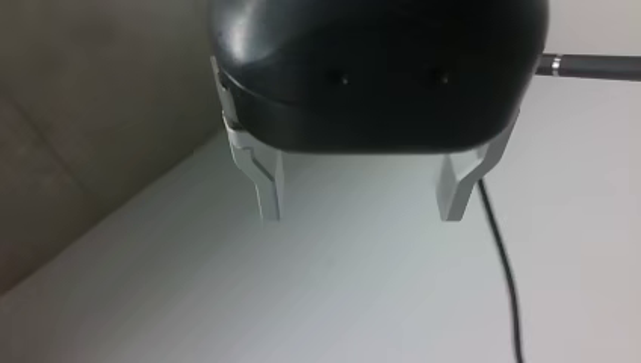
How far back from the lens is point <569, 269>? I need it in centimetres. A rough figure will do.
Approximately 100 cm.
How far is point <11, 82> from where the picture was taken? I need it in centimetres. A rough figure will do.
168 cm or so.
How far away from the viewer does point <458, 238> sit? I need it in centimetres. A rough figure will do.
Roughly 125 cm from the viewpoint.
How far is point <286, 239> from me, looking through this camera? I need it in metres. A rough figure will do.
Point <286, 239> sits about 1.54 m away.
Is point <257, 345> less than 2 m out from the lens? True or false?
true
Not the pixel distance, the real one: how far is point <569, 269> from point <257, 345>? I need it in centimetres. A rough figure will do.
Approximately 79 cm.
